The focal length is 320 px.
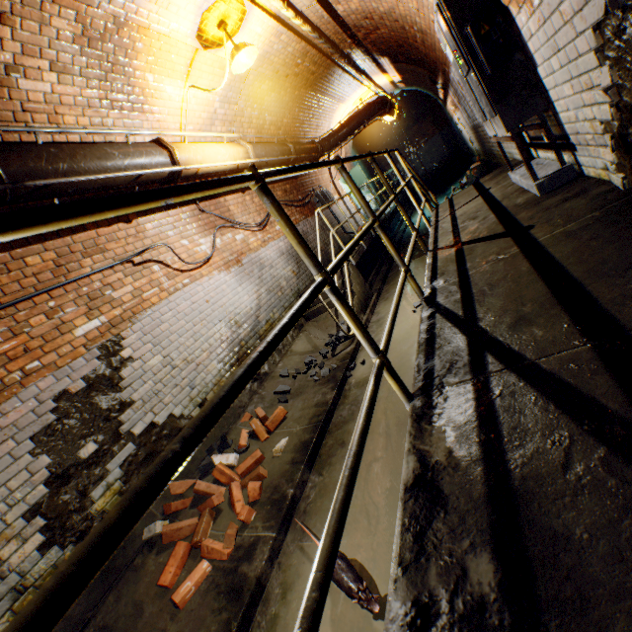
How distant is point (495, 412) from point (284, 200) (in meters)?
7.99

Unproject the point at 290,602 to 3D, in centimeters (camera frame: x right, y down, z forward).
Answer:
(-17, 195, 214)

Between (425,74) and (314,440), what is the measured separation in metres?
10.6

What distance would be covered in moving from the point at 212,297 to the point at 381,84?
10977 mm

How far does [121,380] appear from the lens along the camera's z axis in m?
3.56

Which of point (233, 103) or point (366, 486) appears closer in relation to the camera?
point (366, 486)

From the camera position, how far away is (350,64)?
6.67 meters

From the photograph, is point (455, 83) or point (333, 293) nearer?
point (333, 293)

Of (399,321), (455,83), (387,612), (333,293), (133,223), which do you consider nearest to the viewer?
(387,612)

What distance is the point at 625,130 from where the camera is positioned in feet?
5.56

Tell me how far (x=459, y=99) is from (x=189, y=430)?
9267mm

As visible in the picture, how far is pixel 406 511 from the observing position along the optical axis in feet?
3.43

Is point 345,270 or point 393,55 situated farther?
point 393,55

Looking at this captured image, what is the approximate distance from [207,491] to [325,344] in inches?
116

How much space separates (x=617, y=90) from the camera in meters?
1.57

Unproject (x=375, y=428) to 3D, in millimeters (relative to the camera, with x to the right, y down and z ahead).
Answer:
(597, 1121, 3160)

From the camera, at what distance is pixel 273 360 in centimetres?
545

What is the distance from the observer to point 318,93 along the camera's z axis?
8281 millimetres

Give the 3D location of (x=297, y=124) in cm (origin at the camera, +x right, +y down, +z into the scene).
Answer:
(-50, -525, 868)

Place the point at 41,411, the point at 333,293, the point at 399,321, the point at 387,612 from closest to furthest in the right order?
the point at 387,612
the point at 333,293
the point at 41,411
the point at 399,321

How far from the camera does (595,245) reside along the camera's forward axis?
1.66 meters

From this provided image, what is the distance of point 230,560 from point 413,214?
14.3 meters

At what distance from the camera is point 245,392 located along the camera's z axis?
4.71m
